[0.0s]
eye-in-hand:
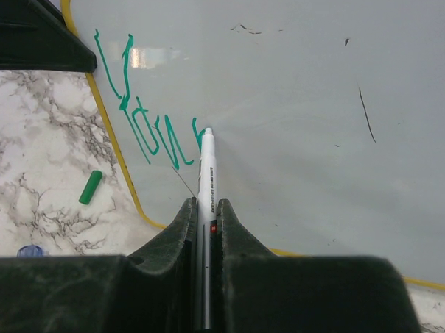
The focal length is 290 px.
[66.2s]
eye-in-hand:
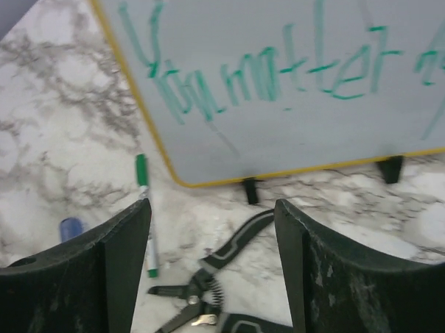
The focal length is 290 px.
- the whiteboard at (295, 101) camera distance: 23.7 centimeters.
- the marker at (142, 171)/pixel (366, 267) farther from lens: The marker at (142, 171).
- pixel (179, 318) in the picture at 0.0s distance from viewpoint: 7.5 centimeters.
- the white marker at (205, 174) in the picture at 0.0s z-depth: 15.6 centimeters.
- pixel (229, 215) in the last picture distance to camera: 30.9 centimeters.
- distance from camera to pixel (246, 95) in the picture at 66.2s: 23.3 centimeters.
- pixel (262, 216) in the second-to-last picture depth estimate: 22.5 centimeters.
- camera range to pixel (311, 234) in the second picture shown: 9.7 centimeters.
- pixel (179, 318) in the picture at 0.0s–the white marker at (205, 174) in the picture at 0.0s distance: 8.8 centimeters.
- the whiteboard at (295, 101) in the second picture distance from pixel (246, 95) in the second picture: 4.1 centimeters.
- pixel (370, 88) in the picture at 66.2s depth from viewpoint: 22.9 centimeters.
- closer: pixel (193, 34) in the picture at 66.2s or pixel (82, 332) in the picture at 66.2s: Pixel (82, 332) in the picture at 66.2s.
